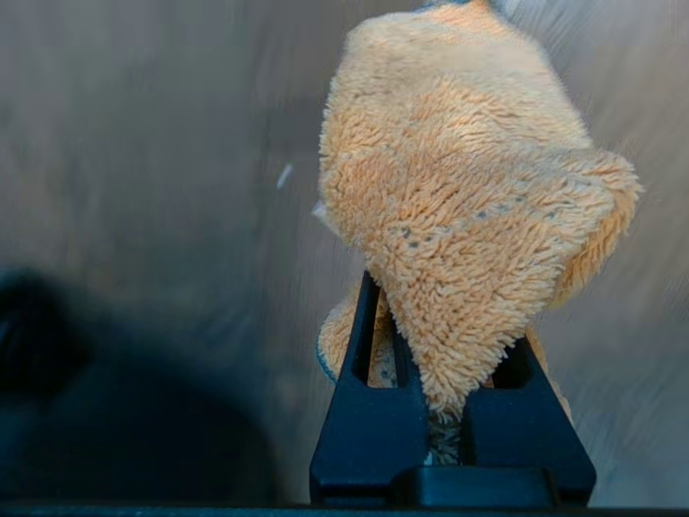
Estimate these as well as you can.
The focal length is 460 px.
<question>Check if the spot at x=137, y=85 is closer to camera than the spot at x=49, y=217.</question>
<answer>yes</answer>
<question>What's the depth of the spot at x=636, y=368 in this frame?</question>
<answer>The depth is 498 millimetres.</answer>
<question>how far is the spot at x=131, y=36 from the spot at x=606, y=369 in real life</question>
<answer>Roughly 547 millimetres in a straight line.</answer>
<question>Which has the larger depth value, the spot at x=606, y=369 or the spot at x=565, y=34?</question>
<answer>The spot at x=606, y=369 is the farther one.</answer>
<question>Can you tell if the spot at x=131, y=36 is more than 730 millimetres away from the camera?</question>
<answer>no</answer>
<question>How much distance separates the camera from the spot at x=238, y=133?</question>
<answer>Estimated at 379 millimetres.</answer>
